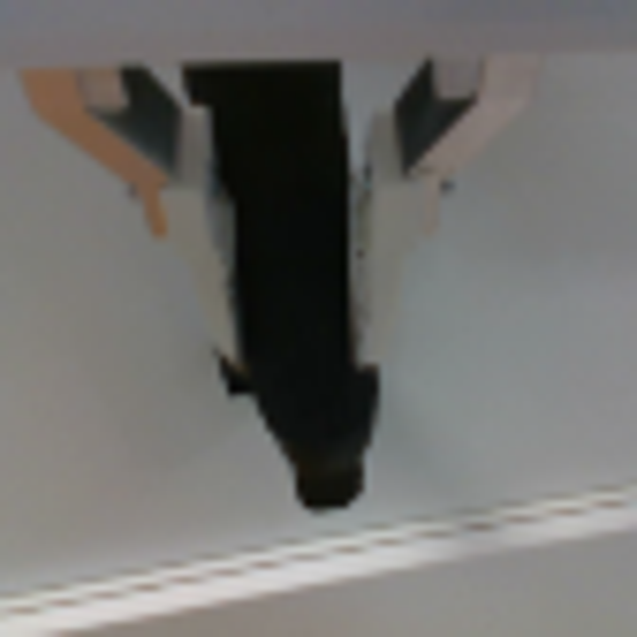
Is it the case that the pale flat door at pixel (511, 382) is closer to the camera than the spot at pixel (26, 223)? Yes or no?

No.

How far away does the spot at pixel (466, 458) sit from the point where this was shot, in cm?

It's roughly 36.0 centimetres from the lens.

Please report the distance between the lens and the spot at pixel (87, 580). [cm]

The camera is 38.9 centimetres from the spot at pixel (87, 580).

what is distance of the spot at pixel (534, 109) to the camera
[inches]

Around 10.5 inches.

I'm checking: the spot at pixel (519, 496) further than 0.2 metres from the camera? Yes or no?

Yes.

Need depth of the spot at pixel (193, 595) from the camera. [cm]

Its depth is about 38.5 centimetres.

